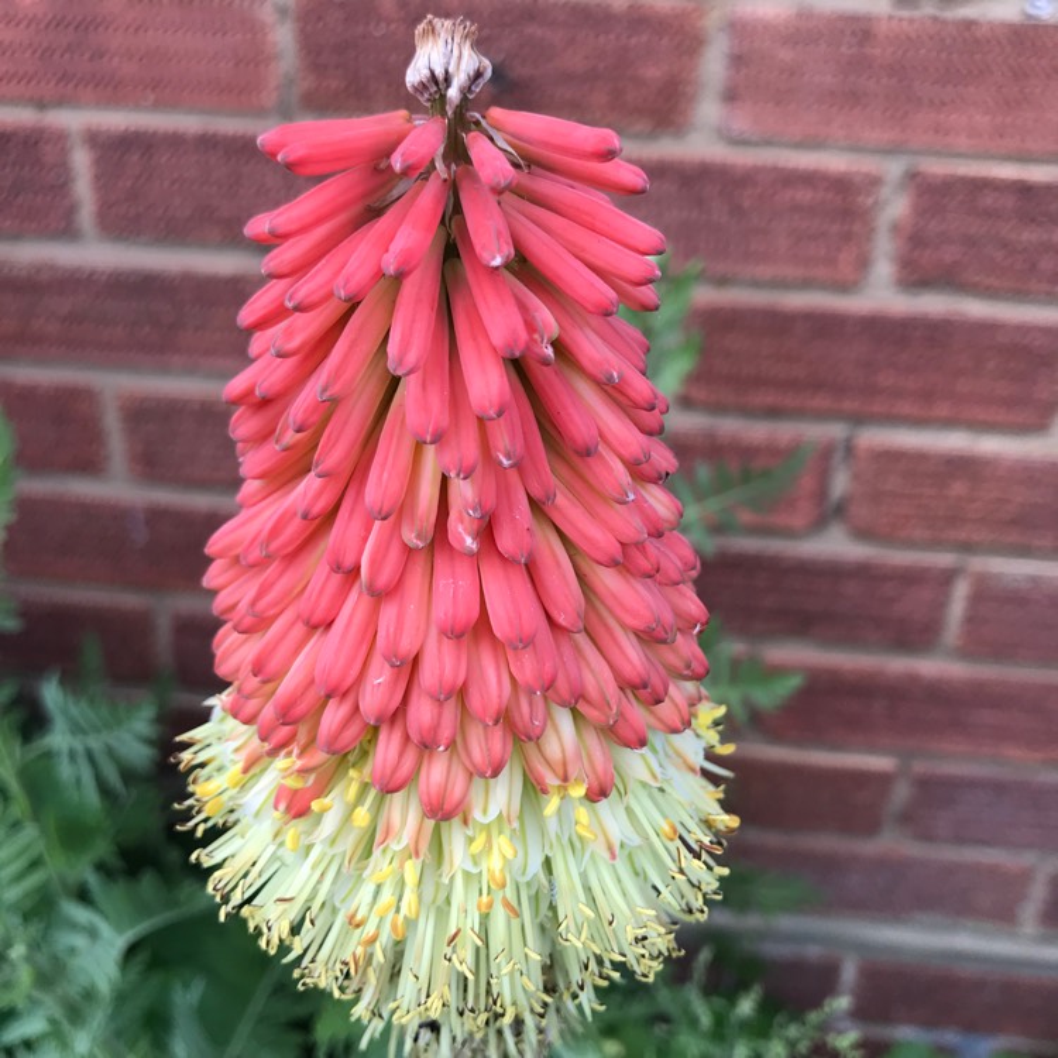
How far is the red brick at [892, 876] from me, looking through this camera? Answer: Maybe 0.970 m.
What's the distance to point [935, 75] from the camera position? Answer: Around 0.738 m.
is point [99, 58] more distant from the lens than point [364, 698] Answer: yes
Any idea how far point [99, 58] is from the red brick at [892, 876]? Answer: Around 0.698 m, point to point.
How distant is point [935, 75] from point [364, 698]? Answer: Estimated: 0.443 m.
